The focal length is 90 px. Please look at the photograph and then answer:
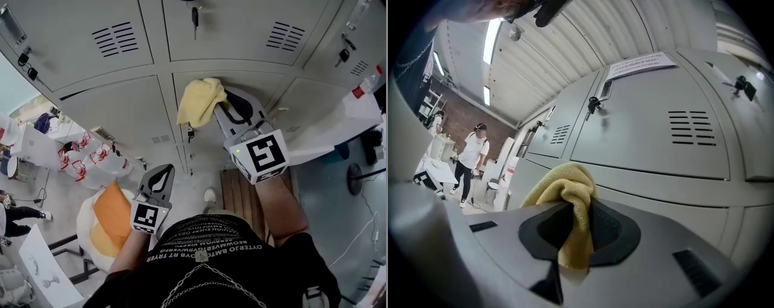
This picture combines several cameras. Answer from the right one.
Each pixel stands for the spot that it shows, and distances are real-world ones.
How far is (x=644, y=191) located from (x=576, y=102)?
318 millimetres

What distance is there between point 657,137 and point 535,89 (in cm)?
266.5

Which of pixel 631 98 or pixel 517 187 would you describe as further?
pixel 517 187

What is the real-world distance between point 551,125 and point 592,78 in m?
0.272

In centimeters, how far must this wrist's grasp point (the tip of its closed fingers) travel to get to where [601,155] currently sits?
7.7

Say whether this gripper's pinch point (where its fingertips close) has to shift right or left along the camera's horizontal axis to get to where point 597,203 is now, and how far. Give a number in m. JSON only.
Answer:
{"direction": "right", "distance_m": 0.023}

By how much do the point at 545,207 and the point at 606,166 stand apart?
101 mm

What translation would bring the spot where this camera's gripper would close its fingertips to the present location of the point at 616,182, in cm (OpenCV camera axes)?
(5.4, -1.1, 1.2)

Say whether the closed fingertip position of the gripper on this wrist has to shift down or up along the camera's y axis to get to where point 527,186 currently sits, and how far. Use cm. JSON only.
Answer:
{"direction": "down", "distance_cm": 5.2}

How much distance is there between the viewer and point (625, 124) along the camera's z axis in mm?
148

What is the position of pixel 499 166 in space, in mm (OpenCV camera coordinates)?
(-3243, 547, 2856)

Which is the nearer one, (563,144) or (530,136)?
(563,144)

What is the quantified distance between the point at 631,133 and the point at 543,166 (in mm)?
236

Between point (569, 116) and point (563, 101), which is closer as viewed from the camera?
point (569, 116)

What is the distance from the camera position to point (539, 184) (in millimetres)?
97

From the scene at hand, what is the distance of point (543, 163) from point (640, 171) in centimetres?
24.3

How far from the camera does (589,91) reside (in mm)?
285

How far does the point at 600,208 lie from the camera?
0.079 m

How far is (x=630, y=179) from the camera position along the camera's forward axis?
0.109 metres

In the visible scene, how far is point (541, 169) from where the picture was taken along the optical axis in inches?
9.61

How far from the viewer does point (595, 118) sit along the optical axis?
20.2cm

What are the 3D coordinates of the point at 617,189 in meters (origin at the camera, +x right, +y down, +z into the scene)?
(0.048, 0.051, 0.113)

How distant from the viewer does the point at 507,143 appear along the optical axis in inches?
120.21

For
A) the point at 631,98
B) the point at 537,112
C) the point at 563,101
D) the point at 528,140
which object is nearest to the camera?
the point at 631,98

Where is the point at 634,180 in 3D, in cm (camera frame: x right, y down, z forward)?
(6.7, 3.6, 10.6)

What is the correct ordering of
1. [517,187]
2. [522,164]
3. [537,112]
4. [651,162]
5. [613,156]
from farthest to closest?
[537,112] → [522,164] → [517,187] → [613,156] → [651,162]

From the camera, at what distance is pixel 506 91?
6.592ft
